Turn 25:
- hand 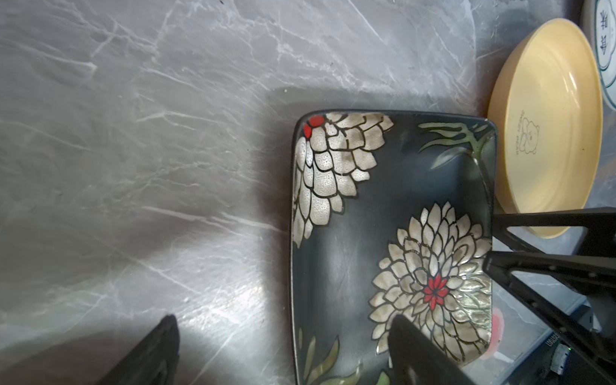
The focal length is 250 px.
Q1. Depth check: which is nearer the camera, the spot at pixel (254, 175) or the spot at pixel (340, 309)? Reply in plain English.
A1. The spot at pixel (254, 175) is closer to the camera.

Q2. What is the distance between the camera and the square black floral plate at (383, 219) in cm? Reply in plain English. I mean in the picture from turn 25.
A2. Estimated at 19.2 centimeters.

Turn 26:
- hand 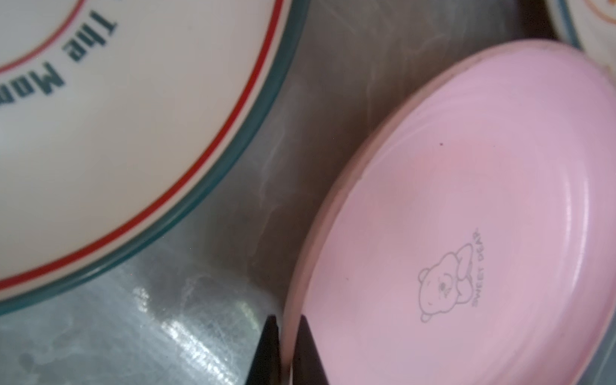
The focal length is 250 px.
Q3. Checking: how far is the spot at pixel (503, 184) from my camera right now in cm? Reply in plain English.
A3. I'd estimate 13.9 centimeters.

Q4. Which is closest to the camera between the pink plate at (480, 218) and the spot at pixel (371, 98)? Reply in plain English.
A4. The spot at pixel (371, 98) is nearer the lens.

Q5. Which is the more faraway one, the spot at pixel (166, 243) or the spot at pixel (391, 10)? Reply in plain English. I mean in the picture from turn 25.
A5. The spot at pixel (391, 10) is the more distant one.

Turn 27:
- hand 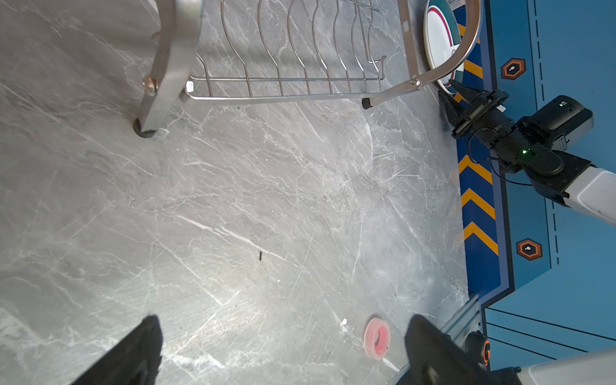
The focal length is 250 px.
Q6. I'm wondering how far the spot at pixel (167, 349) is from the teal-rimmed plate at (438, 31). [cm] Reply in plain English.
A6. roughly 72.9 centimeters

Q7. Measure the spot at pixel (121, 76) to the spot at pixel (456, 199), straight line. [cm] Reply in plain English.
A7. Roughly 68.3 centimeters.

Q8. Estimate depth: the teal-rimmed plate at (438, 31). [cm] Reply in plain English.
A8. Maybe 59.2 centimeters.

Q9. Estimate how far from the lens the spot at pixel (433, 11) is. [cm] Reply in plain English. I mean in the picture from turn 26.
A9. Depth: 10.7 centimeters.

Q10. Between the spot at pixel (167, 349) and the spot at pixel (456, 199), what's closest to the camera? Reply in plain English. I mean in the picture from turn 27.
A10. It's the spot at pixel (167, 349).

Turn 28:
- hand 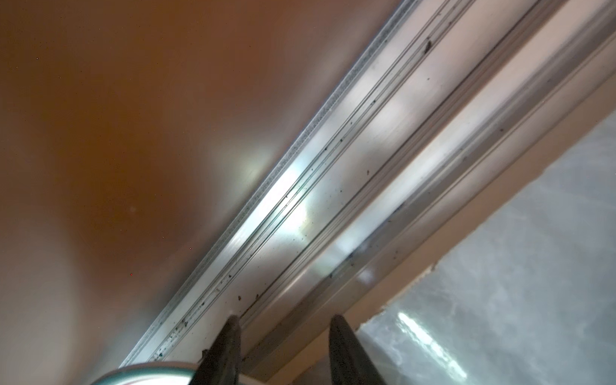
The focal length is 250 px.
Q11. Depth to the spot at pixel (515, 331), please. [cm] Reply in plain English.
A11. About 9.7 centimeters.

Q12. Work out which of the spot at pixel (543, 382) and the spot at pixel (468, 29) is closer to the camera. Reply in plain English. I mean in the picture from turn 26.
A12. The spot at pixel (468, 29) is nearer the lens.

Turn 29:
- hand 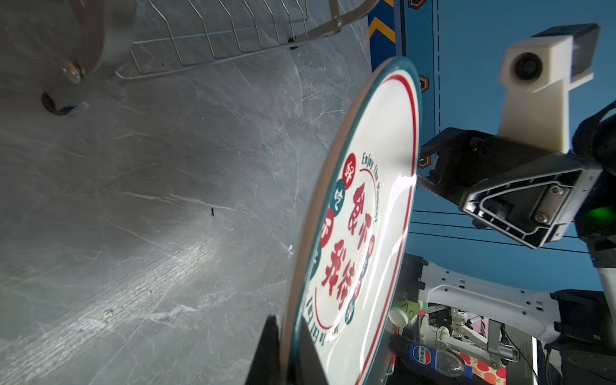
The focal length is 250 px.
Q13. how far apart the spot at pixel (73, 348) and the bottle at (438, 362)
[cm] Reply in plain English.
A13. Just about 99.6 centimeters.

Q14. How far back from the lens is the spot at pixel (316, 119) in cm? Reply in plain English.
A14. I'd say 45.5 centimeters.

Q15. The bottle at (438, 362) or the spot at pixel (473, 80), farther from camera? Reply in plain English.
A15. The bottle at (438, 362), it's more distant.

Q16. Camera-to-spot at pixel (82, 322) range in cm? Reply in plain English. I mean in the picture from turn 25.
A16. I'd estimate 11.6 centimeters.

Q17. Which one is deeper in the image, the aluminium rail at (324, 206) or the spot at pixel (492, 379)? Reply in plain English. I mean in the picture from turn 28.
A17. I think the aluminium rail at (324, 206).

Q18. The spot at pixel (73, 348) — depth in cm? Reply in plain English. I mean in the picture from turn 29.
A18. Depth: 17.1 centimeters.

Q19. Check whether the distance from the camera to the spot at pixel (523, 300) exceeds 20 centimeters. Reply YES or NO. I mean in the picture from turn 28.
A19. NO.

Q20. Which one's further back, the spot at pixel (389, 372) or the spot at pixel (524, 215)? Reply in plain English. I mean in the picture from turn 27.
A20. The spot at pixel (524, 215) is more distant.

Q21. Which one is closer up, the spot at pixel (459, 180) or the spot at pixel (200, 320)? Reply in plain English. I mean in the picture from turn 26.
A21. The spot at pixel (200, 320), by the look of it.

